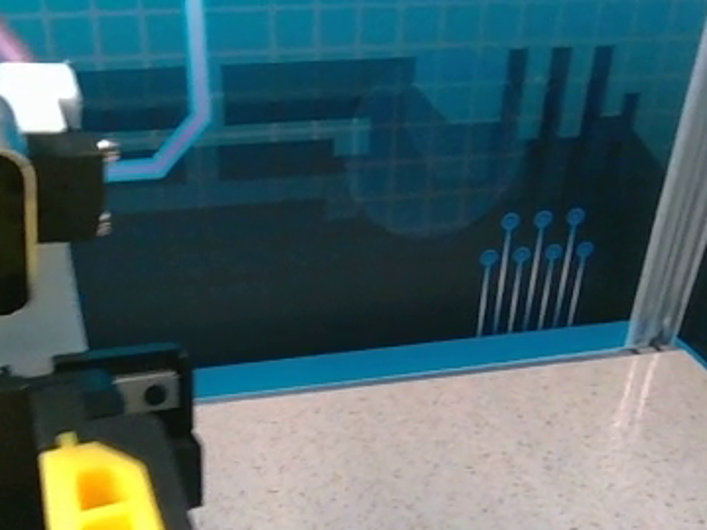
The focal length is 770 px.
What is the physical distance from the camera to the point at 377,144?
74.4 cm

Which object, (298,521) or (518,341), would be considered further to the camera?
(518,341)

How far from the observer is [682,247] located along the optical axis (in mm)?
855

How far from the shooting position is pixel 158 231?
72.4cm

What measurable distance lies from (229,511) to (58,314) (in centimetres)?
45.2

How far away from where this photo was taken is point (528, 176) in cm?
80.0

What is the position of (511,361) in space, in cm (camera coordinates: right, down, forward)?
(16.7, 10.3, 82.0)

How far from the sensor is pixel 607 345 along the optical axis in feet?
2.92

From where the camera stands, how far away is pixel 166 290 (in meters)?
0.75

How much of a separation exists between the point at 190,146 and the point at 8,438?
0.55 metres

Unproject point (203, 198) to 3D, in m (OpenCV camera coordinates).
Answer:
(-0.139, -0.061, 0.721)

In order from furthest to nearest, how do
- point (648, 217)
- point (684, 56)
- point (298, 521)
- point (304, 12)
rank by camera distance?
point (648, 217) > point (684, 56) > point (304, 12) > point (298, 521)

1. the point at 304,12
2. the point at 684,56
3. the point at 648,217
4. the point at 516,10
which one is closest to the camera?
the point at 304,12

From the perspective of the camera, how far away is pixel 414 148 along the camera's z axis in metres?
0.76

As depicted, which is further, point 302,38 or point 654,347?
point 654,347

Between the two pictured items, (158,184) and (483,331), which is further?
(483,331)

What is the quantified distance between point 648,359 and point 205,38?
548 millimetres

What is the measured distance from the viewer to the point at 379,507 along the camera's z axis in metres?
0.61

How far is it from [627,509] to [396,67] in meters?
0.43

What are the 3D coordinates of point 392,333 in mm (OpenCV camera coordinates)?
(42, 76, 842)

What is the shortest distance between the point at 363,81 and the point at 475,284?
10.07 inches

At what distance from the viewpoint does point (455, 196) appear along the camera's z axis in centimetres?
78.9

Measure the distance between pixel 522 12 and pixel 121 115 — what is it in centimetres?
36.7
